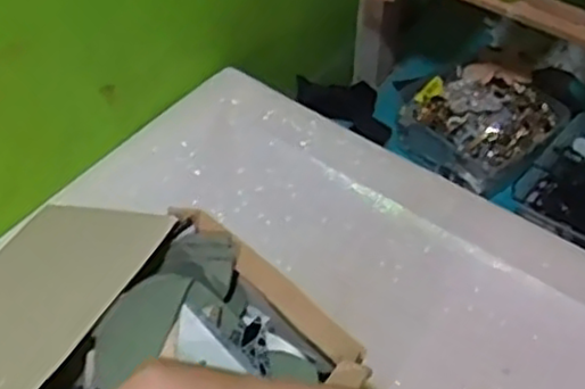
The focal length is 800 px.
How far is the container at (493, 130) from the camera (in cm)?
96.5
